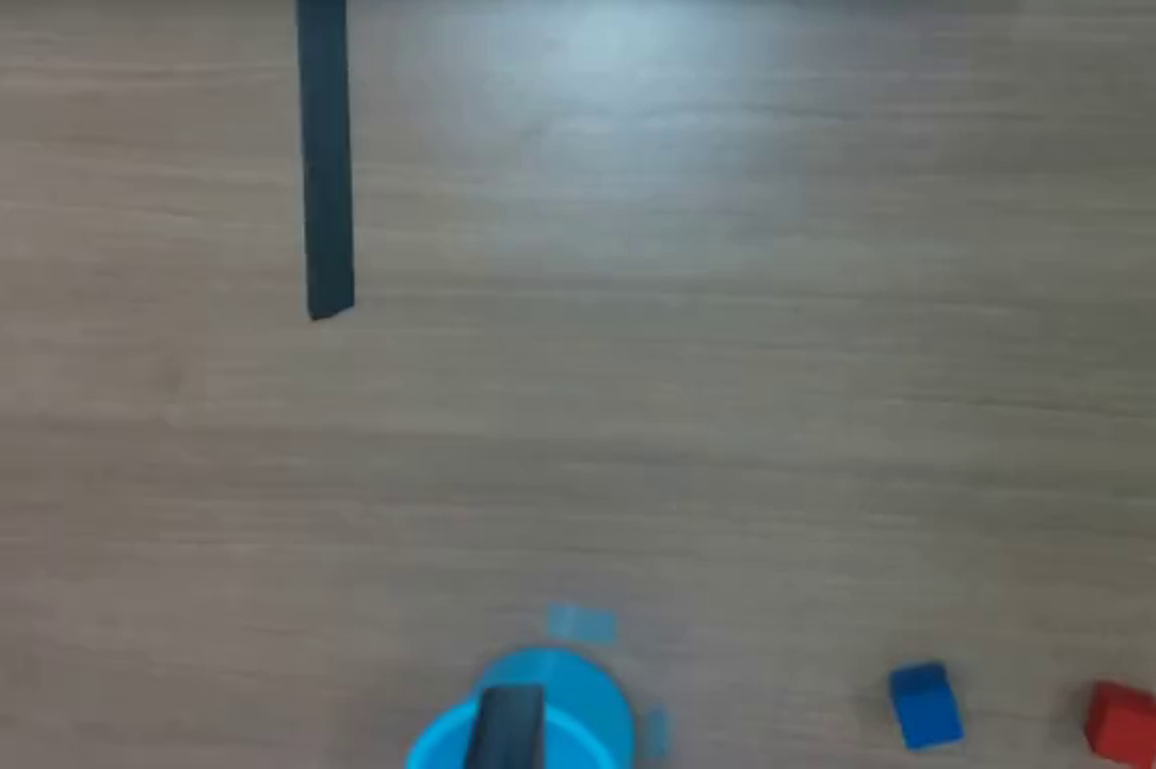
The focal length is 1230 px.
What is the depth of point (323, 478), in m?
0.596
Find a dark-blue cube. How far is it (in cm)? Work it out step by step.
Position in the image: (923, 699)
Endpoints: (896, 713), (952, 699)
Apparent size = sqrt((952 - 896)^2 + (713 - 699)^2) = 58 px
Real size: about 2.5 cm
Distance from the camera = focal length * real size / apparent size = 1230 * 2.5 / 58 = 53.0 cm
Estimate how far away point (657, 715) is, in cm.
58.8
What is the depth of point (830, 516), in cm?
56.4
